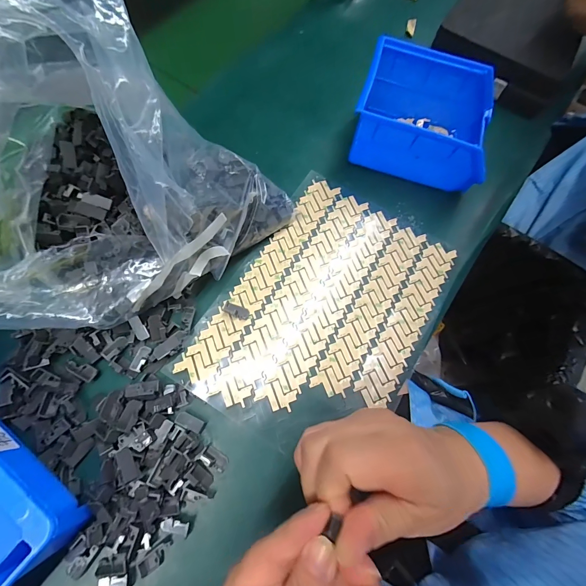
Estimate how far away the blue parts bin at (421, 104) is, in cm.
32.6
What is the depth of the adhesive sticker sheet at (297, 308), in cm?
29.0
